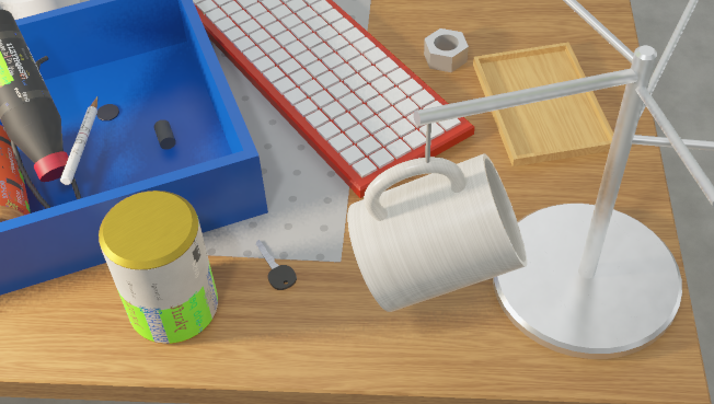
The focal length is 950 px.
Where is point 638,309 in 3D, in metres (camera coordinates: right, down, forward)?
(0.220, 0.084, 0.753)

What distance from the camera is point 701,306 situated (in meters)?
1.489

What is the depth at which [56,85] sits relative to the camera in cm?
95.5

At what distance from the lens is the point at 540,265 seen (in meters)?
0.783

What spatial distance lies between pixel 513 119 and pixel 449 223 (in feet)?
1.061

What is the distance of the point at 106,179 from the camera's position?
2.861ft

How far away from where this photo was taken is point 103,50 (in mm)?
961

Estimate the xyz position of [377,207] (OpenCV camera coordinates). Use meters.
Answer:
(0.013, 0.004, 0.615)

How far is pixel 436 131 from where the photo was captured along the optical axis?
2.879 ft

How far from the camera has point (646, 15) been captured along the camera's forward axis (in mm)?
1929

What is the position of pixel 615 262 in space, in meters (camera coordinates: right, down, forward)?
(0.210, 0.049, 0.783)

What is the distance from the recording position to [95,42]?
0.950 metres

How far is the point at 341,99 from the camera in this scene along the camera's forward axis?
0.909 meters

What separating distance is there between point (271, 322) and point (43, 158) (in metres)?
0.239
